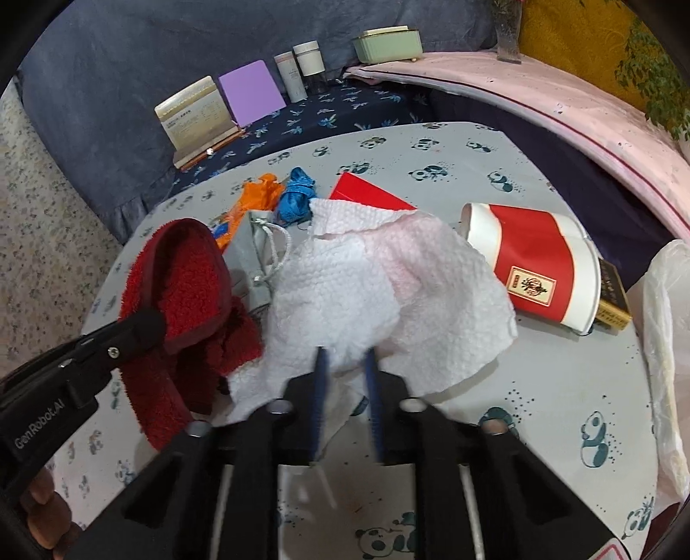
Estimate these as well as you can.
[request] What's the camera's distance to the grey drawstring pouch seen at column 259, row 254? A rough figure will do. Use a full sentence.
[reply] From the lens, the grey drawstring pouch seen at column 259, row 254 is about 17 cm away.
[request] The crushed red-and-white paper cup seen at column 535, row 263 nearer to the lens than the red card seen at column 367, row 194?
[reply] yep
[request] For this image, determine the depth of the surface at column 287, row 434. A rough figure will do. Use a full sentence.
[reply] The distance from the camera to the surface at column 287, row 434 is 7 cm.
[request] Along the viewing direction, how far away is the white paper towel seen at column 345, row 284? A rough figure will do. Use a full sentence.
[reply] From the viewpoint of this photo, the white paper towel seen at column 345, row 284 is 13 cm away.
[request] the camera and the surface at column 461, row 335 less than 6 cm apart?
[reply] nope
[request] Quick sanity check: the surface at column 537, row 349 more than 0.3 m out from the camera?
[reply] nope
